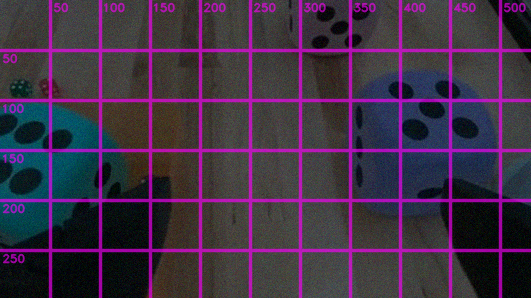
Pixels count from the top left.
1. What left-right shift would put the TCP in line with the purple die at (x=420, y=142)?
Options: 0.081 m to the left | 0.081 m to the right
0.081 m to the right
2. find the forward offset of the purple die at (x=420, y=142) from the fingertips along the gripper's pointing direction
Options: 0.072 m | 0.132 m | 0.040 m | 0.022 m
0.132 m
